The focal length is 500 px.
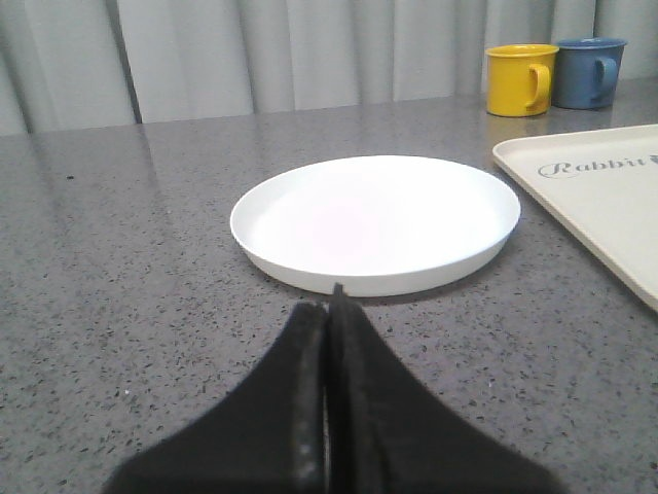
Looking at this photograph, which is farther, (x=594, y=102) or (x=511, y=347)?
(x=594, y=102)

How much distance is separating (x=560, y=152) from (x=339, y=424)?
424mm

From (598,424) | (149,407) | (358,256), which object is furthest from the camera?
(358,256)

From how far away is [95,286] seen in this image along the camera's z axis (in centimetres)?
30.6

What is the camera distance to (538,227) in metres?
0.33

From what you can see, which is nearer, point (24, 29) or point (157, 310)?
point (157, 310)

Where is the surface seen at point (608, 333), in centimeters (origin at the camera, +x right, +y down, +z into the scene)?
(12.5, 4.9, 22.9)

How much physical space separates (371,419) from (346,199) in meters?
0.33

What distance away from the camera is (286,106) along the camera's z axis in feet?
2.32

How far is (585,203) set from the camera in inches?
13.74

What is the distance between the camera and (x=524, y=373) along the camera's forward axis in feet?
0.69

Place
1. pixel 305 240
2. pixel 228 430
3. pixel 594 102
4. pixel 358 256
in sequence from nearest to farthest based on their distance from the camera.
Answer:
pixel 228 430 → pixel 358 256 → pixel 305 240 → pixel 594 102

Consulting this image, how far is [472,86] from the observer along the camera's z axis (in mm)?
710

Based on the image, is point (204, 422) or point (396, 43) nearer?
point (204, 422)

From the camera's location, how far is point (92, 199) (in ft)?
1.47

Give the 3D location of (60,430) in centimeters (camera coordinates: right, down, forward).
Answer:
(-10.8, 8.3, 20.4)

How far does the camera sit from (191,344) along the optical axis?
0.25 meters

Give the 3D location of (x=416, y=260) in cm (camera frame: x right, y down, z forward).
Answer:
(5.2, 2.2, 30.1)

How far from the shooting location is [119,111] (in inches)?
27.34

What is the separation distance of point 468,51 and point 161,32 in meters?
0.41

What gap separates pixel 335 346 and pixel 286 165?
407 mm

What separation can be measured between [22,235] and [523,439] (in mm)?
373

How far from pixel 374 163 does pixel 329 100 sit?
29.4 centimetres
